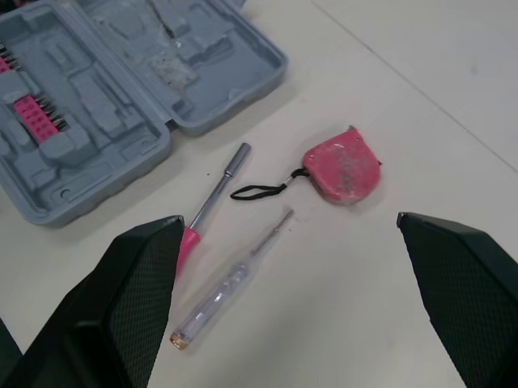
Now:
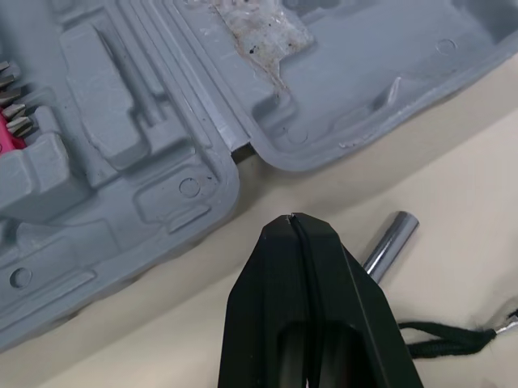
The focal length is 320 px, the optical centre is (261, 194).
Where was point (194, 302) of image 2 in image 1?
[46, 250]
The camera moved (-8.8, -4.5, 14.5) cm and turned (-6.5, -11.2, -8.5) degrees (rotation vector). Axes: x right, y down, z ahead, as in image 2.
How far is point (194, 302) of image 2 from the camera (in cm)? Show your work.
Same point in image 1: (46, 250)
Lens distortion: small
Without the rotation = (46, 250) rotated by (6.5, 11.2, 8.5) degrees = (126, 185)
Shift in y = 185 − 302 = -117 px
Pixels from centre = 185 − 194 = -9 px
Depth = (focal length × move down − pixels from centre × move ahead) ÷ shift = (320 × (-4.5) − (-9) × 14.5) ÷ (-117) = (-1440 − (-130.5)) ÷ (-117) = -1309.5 ÷ (-117) = 11.2 cm
